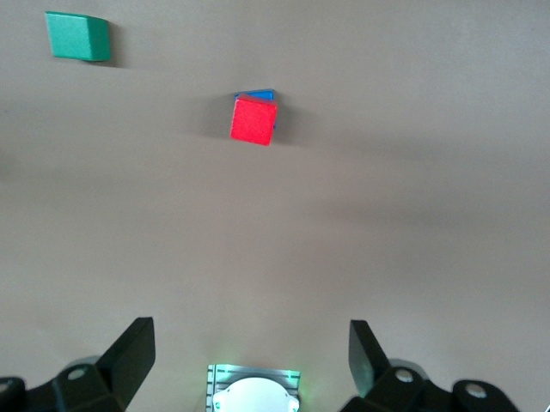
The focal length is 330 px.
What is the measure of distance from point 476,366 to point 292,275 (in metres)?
0.456

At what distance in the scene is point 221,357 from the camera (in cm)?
68.2

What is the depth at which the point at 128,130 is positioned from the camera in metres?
0.492

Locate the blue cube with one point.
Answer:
(256, 95)

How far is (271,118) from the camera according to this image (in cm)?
39.2

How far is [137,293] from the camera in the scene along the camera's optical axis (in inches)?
24.24

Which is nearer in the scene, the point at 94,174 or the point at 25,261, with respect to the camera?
the point at 94,174

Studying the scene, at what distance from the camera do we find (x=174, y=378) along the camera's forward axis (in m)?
0.708

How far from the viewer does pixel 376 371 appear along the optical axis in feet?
0.372

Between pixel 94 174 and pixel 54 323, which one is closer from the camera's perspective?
pixel 94 174

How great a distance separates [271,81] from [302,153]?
0.375 ft

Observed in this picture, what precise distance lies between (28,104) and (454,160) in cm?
64.0

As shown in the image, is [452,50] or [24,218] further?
[24,218]

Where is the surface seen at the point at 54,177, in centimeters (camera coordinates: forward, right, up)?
(52.3, -35.3, 4.8)

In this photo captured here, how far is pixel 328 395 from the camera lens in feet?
2.388

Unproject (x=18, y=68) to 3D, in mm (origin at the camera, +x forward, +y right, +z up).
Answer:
(458, -359, 194)

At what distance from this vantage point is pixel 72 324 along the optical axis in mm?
647

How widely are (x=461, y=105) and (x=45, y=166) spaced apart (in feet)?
2.092

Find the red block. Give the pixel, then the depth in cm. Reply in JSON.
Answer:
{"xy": [253, 119], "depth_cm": 39.4}
